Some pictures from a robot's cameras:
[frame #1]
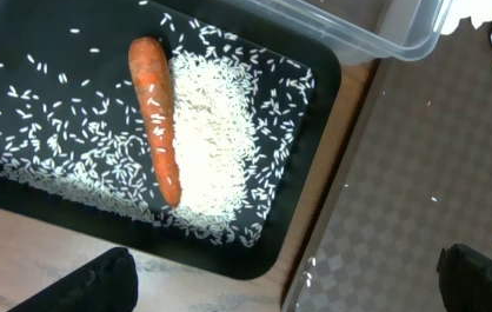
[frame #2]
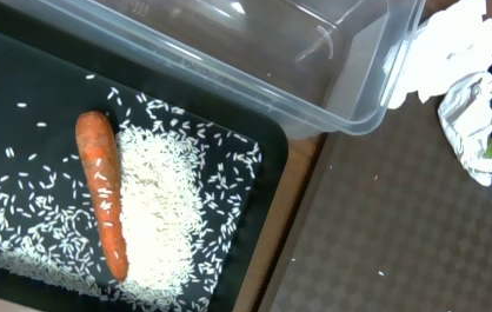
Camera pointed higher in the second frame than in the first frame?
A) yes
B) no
A)
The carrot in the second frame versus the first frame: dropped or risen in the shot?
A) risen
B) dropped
B)
